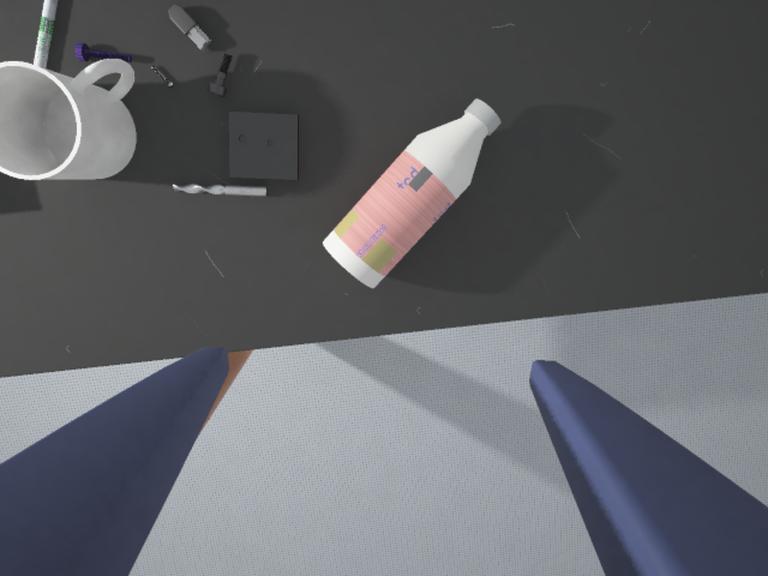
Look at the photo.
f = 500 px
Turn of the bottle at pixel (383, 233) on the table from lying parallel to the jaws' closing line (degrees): 50
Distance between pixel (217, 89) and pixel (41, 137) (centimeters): 16.3
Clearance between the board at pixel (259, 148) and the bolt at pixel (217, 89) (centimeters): 1.2
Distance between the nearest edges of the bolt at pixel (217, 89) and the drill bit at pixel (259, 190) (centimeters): 7.6
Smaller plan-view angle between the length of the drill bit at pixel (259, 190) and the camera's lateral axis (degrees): 2
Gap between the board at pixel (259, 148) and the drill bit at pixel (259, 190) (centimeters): 0.7
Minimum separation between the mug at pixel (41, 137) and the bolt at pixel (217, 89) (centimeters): 5.6
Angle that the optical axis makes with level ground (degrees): 77
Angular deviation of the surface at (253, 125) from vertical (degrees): 90
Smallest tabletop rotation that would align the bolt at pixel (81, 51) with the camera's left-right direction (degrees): 7
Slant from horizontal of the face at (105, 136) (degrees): 90
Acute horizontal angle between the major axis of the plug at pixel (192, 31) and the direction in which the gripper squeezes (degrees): 46
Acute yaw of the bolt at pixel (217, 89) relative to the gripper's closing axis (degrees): 70
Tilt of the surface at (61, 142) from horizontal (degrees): 0
